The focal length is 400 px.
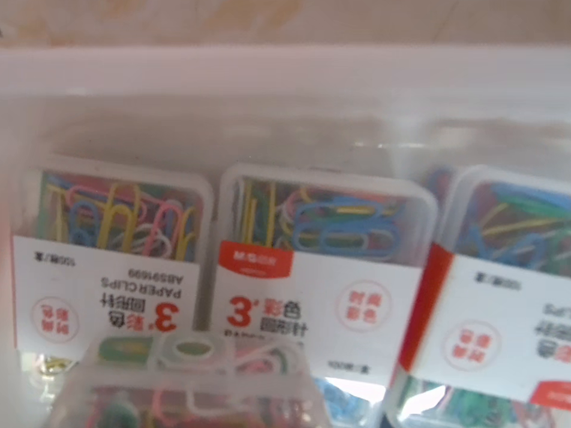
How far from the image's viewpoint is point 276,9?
0.373 ft

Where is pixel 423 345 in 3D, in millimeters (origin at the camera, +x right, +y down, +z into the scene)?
(33, 31, 113)

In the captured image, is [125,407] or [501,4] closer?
[125,407]

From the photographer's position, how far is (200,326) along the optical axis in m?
0.106

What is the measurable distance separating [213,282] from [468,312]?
62 millimetres

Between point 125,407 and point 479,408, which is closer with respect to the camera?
point 125,407

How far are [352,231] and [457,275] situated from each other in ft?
0.087

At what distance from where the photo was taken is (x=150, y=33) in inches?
4.29

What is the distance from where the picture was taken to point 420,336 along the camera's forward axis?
0.113 meters

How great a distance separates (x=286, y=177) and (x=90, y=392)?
6.5cm

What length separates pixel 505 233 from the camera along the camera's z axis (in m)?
0.114

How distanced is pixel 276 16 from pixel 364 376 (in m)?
0.093

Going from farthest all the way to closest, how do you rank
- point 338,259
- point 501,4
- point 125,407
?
point 501,4, point 338,259, point 125,407

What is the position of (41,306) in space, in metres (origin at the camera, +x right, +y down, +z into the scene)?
(-0.063, 0.023, 0.093)

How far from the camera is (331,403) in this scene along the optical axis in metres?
0.115

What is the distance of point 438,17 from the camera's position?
0.398 feet

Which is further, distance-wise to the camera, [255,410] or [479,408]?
[479,408]

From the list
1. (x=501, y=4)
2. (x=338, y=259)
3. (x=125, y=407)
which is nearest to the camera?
(x=125, y=407)

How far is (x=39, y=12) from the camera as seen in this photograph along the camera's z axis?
102 millimetres

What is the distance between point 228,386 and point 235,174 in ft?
0.162

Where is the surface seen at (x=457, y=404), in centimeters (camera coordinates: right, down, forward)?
(4.4, 4.8, 12.1)

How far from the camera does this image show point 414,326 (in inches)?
4.44

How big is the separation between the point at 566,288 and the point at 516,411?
3.5 cm
